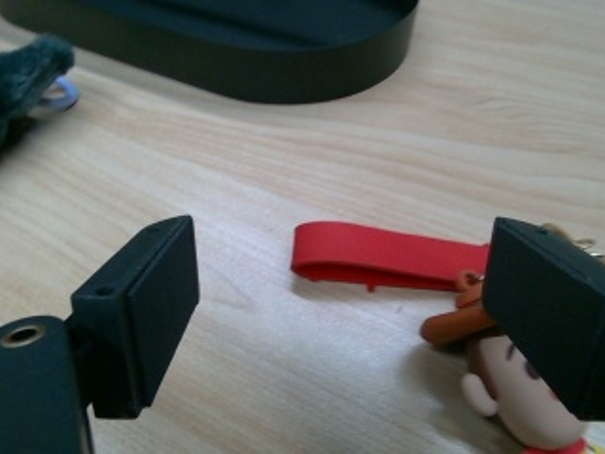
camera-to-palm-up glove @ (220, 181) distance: No palm-up glove in view.
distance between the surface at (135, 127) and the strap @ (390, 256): 13.8 cm.
